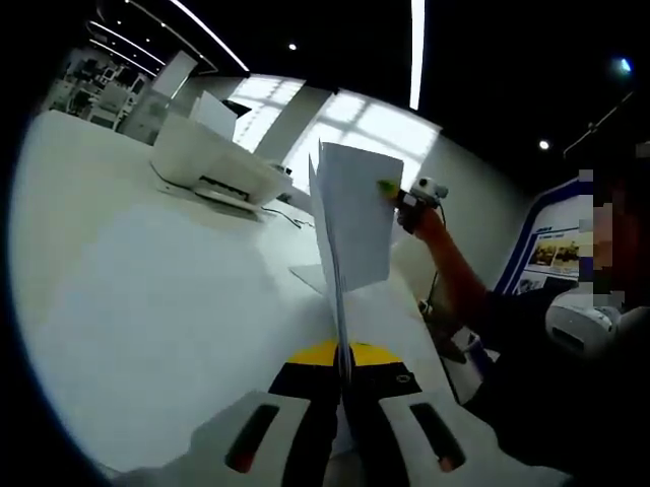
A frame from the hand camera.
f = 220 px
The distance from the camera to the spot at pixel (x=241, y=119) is 320.5 cm.
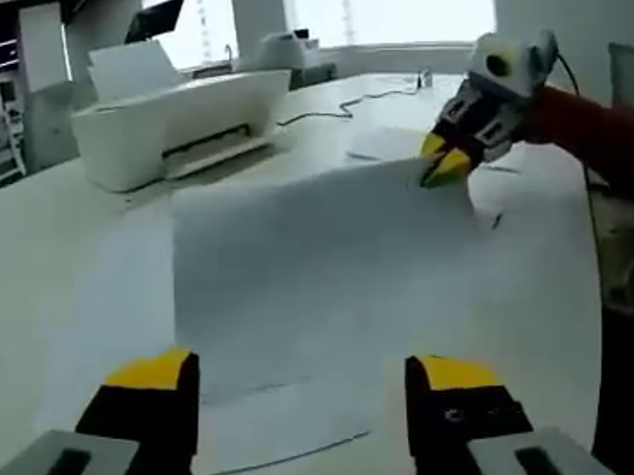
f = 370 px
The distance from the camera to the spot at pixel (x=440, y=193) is 32.2 cm.
